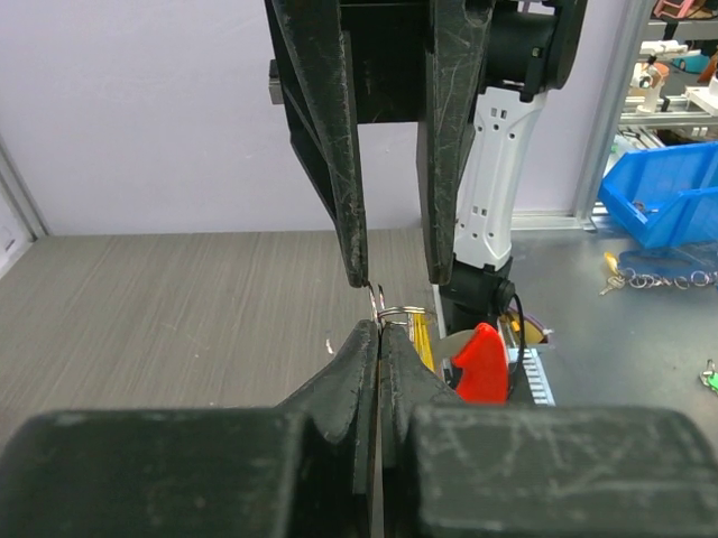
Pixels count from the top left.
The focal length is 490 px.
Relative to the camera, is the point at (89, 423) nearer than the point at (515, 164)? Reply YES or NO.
YES
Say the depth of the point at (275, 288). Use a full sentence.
Measured from the camera, the point at (275, 288) is 77.2 cm away.
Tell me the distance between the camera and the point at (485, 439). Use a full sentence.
From the viewpoint of this photo, the point at (485, 439) is 3.3 cm away.
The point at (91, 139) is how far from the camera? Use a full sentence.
The point at (91, 139) has a depth from the camera of 82.7 cm.
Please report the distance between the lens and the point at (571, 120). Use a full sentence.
The distance between the lens and the point at (571, 120) is 78.5 cm.
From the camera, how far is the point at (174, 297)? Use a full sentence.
Relative to the camera, the point at (174, 297) sits at a depth of 76.7 cm.
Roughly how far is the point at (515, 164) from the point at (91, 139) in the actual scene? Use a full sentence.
The 3D distance between the point at (515, 164) and the point at (91, 139) comes to 70.1 cm.
